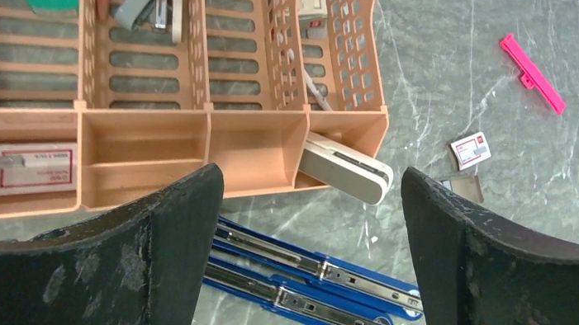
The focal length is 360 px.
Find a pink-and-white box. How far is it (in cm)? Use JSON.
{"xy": [21, 168], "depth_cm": 26.0}
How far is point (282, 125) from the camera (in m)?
0.33
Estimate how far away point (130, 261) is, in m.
0.08
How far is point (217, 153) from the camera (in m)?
0.32
